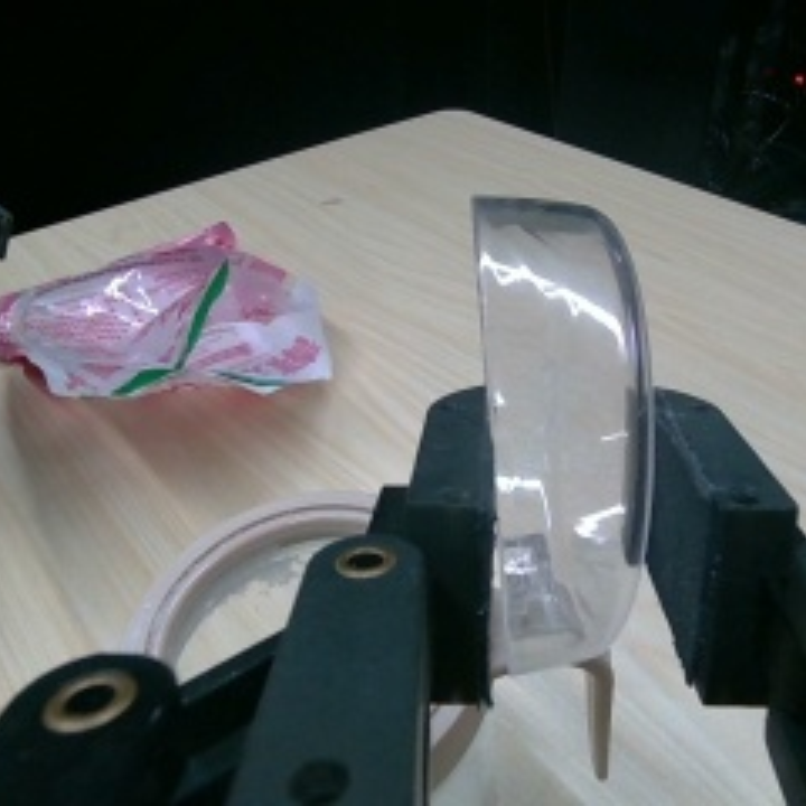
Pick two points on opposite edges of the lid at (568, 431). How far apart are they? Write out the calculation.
Real span ≈ 2.0 cm
Endpoints: (492, 435), (650, 428)
Apparent span = √((650 - 492)² + (435 - 428)²) = 158 px
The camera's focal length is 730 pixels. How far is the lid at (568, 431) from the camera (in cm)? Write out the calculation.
Distance from the camera = focal length · real span / apparent span = 730 · 2.0 / 158 = 9.2 cm
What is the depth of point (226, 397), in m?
0.365
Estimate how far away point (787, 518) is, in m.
0.074
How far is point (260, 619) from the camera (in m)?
0.262
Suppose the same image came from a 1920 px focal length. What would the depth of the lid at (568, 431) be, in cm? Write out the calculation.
Distance from the camera = focal length · real span / apparent span = 1920 · 2.0 / 158 = 24.3 cm
